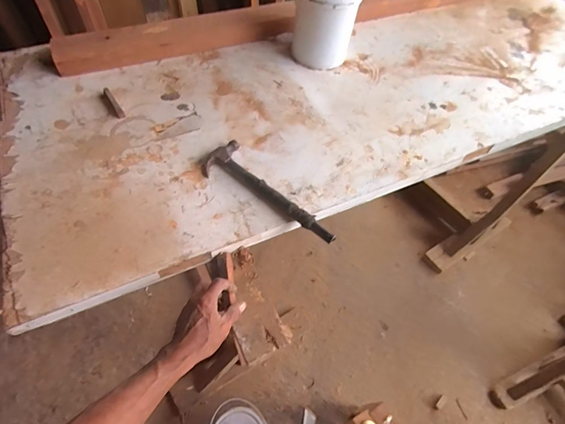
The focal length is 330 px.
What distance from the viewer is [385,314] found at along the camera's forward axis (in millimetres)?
1482

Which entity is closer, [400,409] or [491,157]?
[400,409]

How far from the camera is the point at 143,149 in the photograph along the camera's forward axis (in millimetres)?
746

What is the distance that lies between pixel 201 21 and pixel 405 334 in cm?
142.0

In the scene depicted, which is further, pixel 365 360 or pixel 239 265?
pixel 365 360

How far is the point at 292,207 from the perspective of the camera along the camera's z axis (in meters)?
0.659

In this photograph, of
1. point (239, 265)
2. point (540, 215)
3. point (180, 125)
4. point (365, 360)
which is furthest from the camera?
point (540, 215)

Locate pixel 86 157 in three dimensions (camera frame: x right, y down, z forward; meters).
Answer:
(-0.439, -0.122, 0.716)

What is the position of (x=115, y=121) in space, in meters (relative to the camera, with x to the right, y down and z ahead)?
(-0.413, -0.224, 0.796)

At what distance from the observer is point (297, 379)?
129.1 centimetres

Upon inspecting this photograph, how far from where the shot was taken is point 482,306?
5.021 feet

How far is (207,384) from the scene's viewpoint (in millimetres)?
1173

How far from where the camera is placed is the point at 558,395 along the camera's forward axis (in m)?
1.304

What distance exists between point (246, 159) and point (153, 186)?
214mm

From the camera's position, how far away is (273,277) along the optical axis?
1.482 meters

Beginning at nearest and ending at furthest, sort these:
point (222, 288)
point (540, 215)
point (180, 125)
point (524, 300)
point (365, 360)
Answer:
point (222, 288)
point (180, 125)
point (365, 360)
point (524, 300)
point (540, 215)

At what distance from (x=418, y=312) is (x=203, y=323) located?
1.259 meters

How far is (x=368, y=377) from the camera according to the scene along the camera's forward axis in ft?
4.325

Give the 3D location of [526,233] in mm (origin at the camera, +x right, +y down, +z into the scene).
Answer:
(1296, 113, 1795)

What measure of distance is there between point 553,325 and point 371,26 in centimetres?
149.7

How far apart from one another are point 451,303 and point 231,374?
3.349ft

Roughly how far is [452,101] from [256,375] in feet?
3.791

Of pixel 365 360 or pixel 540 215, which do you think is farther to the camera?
pixel 540 215
